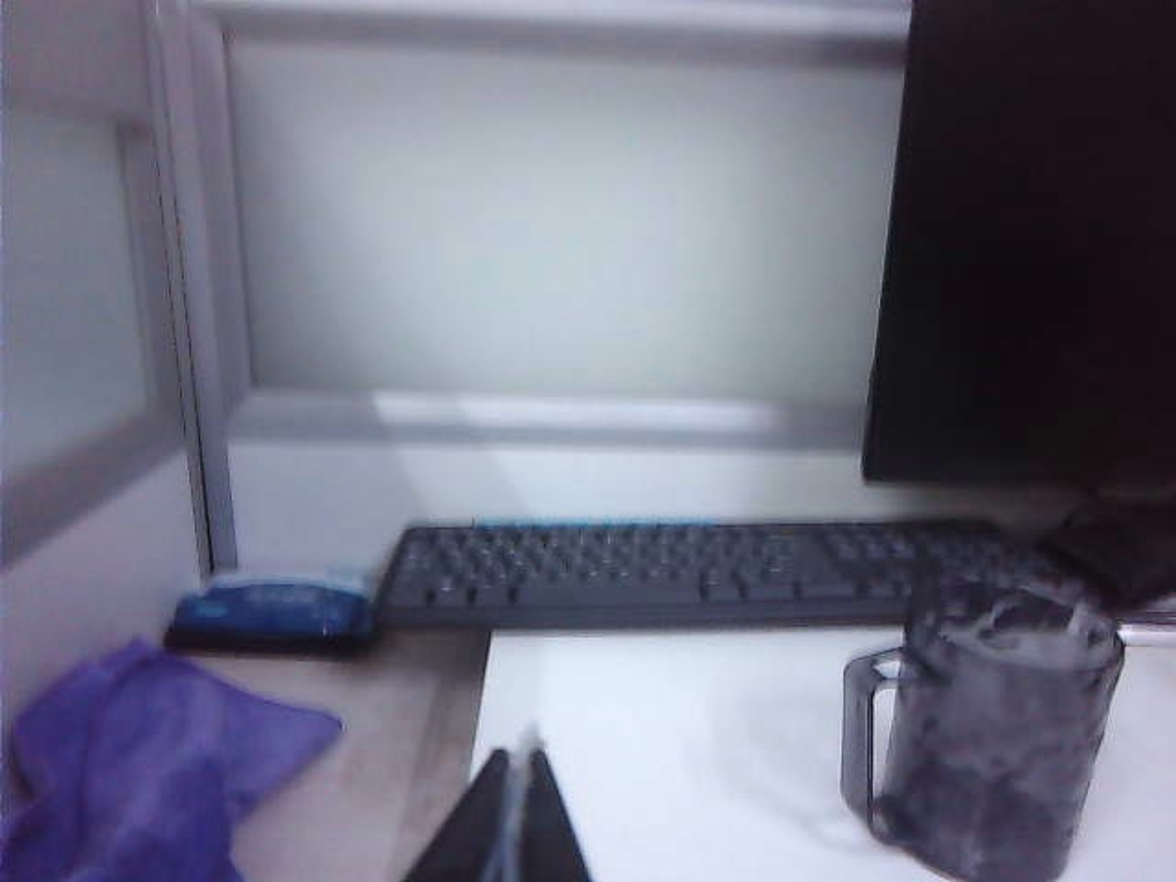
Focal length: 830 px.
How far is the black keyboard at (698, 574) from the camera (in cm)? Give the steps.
True span ≈ 43.7 cm
Edge pixels: (382, 577), (1057, 571)
Span in the image = √((1057 − 382)² + (577 − 571)²) = 675 px
Distance = focal length × true span / span in the image = 830 × 43.7 / 675 = 53.7 cm
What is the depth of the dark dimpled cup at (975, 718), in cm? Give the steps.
True span ≈ 9.1 cm
Edge pixels: (846, 684), (1096, 751)
Span in the image = √((1096 − 846)² + (751 − 684)²) = 259 px
Distance = focal length × true span / span in the image = 830 × 9.1 / 259 = 29.2 cm
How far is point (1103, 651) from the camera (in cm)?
32.5
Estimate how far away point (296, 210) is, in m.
0.58
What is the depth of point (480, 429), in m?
0.61
